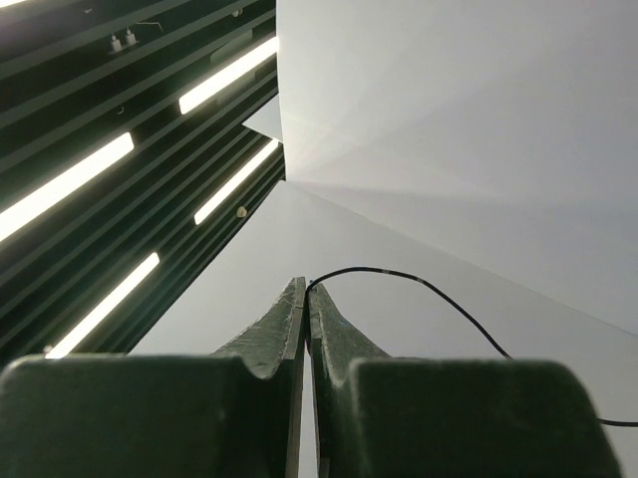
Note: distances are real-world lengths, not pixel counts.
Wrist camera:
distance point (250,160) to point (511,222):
2.87 m
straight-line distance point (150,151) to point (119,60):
0.56 m
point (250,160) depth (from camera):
3.41 m
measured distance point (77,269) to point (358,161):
1.92 m
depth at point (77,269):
2.14 m
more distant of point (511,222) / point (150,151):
point (150,151)
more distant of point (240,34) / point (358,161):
point (240,34)
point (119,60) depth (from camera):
1.80 m
